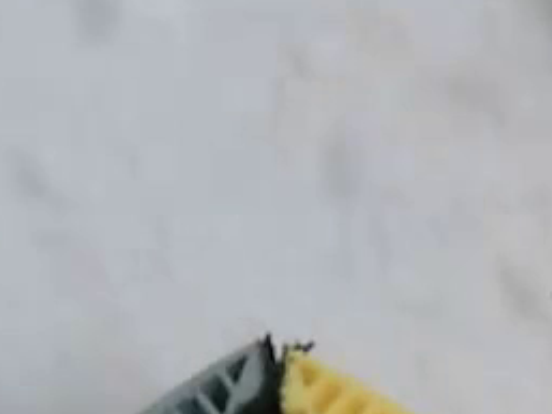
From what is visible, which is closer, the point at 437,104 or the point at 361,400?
the point at 361,400

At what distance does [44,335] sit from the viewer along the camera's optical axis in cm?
20.4

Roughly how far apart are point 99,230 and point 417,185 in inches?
2.65

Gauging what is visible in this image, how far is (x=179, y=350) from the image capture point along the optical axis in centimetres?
19.6

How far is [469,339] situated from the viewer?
18.3cm

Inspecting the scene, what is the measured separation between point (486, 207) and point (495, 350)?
28 millimetres

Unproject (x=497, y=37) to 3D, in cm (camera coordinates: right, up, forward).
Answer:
(4.6, 3.5, 19.8)

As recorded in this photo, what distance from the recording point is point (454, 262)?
188 millimetres

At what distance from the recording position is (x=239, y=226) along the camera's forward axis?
0.200m

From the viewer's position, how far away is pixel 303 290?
193 mm

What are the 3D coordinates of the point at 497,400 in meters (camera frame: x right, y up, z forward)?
(0.041, -0.036, 0.178)

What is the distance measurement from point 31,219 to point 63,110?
0.082ft

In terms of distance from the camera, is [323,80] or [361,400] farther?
[323,80]

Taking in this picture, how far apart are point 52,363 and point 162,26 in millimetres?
76

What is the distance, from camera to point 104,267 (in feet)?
0.671

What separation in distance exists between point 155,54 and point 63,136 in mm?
27

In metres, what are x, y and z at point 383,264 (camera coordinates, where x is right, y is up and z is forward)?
(0.021, -0.011, 0.191)

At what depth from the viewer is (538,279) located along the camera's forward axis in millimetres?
183

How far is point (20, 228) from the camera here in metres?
0.211

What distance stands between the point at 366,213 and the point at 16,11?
9.5 cm
